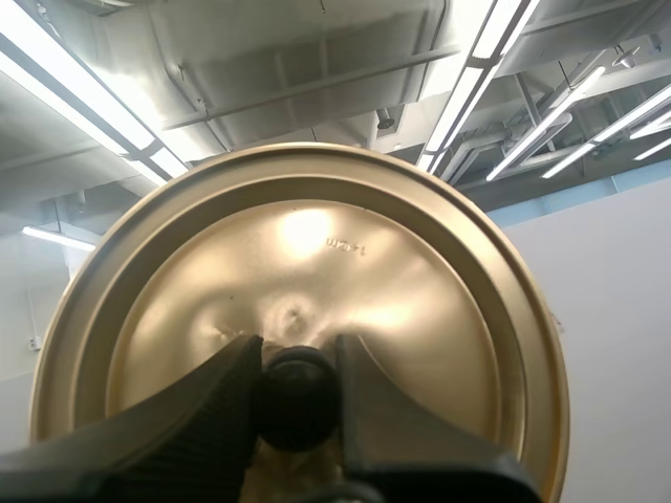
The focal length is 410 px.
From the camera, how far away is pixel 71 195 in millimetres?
3380

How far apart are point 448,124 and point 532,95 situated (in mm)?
1664

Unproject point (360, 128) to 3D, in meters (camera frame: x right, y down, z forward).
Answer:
(0.144, -1.031, 3.440)

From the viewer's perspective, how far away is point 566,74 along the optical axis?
12.019ft

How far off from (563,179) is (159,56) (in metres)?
5.099

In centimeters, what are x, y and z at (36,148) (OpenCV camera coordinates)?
(-171.7, -57.3, 225.7)

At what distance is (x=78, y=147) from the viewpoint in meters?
2.334

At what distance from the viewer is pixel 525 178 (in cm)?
538.1

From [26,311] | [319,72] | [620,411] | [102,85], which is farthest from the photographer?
[26,311]

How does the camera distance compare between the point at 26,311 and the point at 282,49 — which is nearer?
the point at 282,49

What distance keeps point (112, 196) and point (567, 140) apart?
4.938 metres

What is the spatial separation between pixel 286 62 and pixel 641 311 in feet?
6.477

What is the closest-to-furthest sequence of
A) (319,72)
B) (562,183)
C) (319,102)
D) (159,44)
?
(159,44), (319,72), (319,102), (562,183)

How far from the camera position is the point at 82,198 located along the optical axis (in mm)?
3440

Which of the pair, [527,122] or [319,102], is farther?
[527,122]

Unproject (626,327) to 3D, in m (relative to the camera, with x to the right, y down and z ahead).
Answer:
(0.408, 0.111, 0.582)

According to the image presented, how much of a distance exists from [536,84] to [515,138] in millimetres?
710

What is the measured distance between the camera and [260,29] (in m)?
1.868

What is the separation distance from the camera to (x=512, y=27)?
194.6cm

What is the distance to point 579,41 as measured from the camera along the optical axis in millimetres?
2560

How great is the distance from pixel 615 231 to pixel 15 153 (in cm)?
283.3

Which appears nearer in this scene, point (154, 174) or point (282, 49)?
point (282, 49)

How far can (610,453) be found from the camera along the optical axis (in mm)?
557
